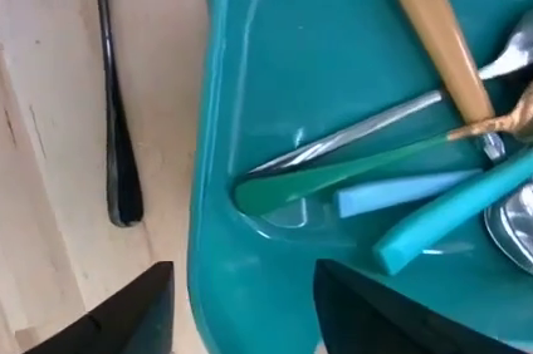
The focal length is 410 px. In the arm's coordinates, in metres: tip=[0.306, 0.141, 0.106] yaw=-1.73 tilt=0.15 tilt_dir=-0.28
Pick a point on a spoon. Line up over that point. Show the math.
Spoon: at (264, 192)
Going straight down, the gripper lands at: (231, 207)
Offset right in the picture ≈ 0.017 m
Offset up in the picture ≈ 0.008 m
Picture right, in the arm's axes = (cos(yaw), sin(yaw)) = (cos(-1.73), sin(-1.73)) = (-0.159, -0.987)
Picture up, in the arm's axes = (-sin(yaw), cos(yaw)) = (0.987, -0.159)
Move = offset right × picture right + offset up × picture up = 0.017 × (-0.159, -0.987) + 0.008 × (0.987, -0.159) = (0.005, -0.018) m
Goal = tip + move = (0.306, 0.141) + (0.005, -0.018) = (0.311, 0.123) m
Length of the move = √(0.005² + (-0.018)²) = 0.019 m
Lined up before moving (within 0.02 m)? 0.019 < 0.02, so yes
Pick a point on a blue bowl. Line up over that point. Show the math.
Blue bowl: at (318, 59)
Going straight down, the gripper lands at: (231, 207)
Offset right in the picture ≈ 0.043 m
Offset up in the picture ≈ 0.074 m
Picture right, in the arm's axes = (cos(yaw), sin(yaw)) = (cos(-1.73), sin(-1.73)) = (-0.159, -0.987)
Picture up, in the arm's axes = (-sin(yaw), cos(yaw)) = (0.987, -0.159)
Move = offset right × picture right + offset up × picture up = 0.043 × (-0.159, -0.987) + 0.074 × (0.987, -0.159) = (0.066, -0.054) m
Goal = tip + move = (0.306, 0.141) + (0.066, -0.054) = (0.372, 0.087) m
Length of the move = √(0.066² + (-0.054)²) = 0.085 m
Lined up before moving (within 0.02 m)? 0.085 ≥ 0.02, so no
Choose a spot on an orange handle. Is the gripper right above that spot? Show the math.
Orange handle: at (449, 39)
Going straight down, the gripper lands at: (231, 207)
Offset right in the picture ≈ 0.104 m
Offset up in the picture ≈ 0.082 m
Picture right, in the arm's axes = (cos(yaw), sin(yaw)) = (cos(-1.73), sin(-1.73)) = (-0.159, -0.987)
Picture up, in the arm's axes = (-sin(yaw), cos(yaw)) = (0.987, -0.159)
Move = offset right × picture right + offset up × picture up = 0.104 × (-0.159, -0.987) + 0.082 × (0.987, -0.159) = (0.064, -0.116) m
Goal = tip + move = (0.306, 0.141) + (0.064, -0.116) = (0.370, 0.025) m
Length of the move = √(0.064² + (-0.116)²) = 0.132 m
Lined up (within 0.02 m)? 0.132 ≥ 0.02, so no
